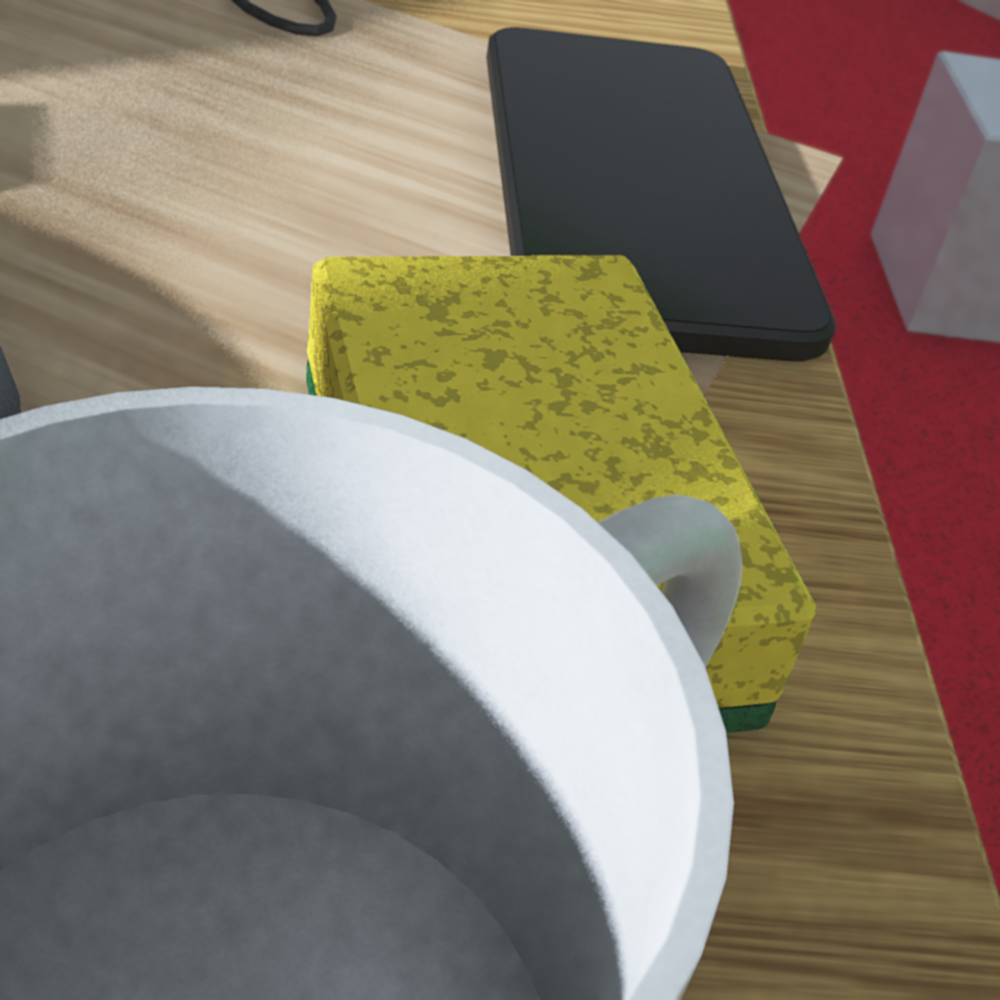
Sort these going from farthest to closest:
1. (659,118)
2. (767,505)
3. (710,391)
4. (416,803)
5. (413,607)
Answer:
1. (659,118)
2. (710,391)
3. (767,505)
4. (416,803)
5. (413,607)

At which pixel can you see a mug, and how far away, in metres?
(346, 713), 0.186 metres

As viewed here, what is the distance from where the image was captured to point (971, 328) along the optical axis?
172.6 cm

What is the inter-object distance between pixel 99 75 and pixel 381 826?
0.247 metres

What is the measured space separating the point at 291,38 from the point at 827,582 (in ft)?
0.782

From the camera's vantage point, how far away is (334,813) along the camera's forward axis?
0.200 m

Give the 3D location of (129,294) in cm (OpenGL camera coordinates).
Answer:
(-7.9, 4.4, -29.4)

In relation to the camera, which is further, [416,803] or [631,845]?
[416,803]

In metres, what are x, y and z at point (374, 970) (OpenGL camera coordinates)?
(-0.017, -0.063, -0.183)

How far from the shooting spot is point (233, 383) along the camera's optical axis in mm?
277

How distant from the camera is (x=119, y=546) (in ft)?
0.532

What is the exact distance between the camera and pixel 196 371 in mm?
278

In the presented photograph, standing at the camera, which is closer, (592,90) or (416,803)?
(416,803)

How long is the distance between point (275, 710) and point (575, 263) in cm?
12.3

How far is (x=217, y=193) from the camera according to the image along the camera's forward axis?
1.082 ft

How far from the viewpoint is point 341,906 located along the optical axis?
189 millimetres

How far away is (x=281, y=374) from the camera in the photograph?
28.1 cm

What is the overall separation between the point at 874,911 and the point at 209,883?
0.098 m
